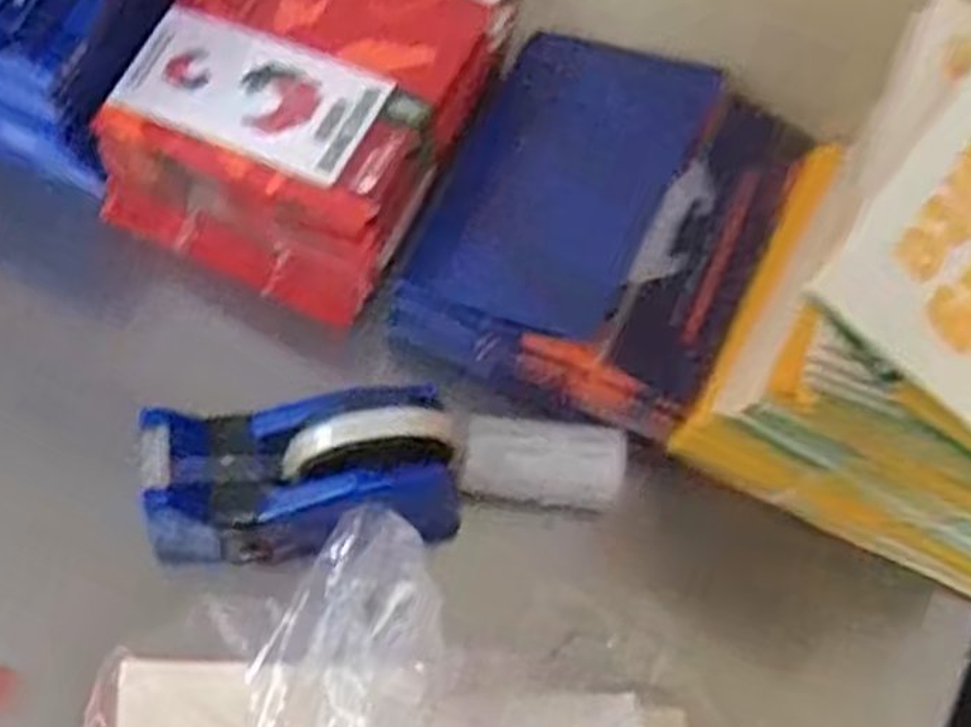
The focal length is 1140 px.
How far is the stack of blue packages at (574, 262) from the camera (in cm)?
61.1
